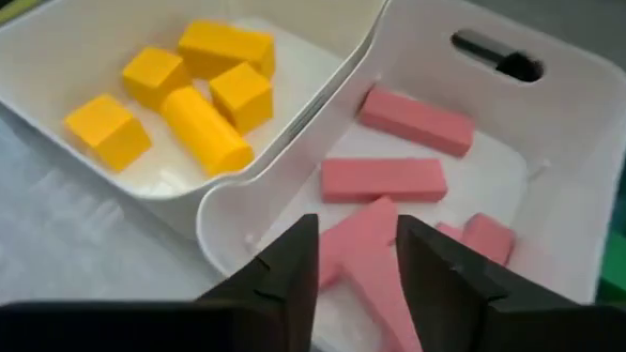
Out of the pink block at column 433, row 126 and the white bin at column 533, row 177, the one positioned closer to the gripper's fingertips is the pink block.
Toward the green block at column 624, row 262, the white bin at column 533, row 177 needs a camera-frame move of 0.6 inches right, 1.7 inches down and 2.1 inches back.
